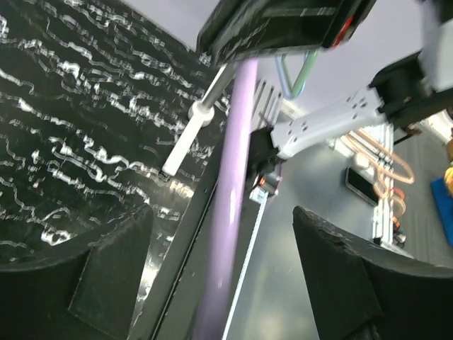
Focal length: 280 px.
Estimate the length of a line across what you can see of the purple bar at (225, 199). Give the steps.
Actual size ≈ 1.1 cm
Opposite edges: (215, 198), (241, 202)
Size in pixels = √((241 - 215)² + (202 - 198)²) = 26 px
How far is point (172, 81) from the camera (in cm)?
67.9
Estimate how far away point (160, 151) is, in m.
0.599
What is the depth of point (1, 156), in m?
0.458
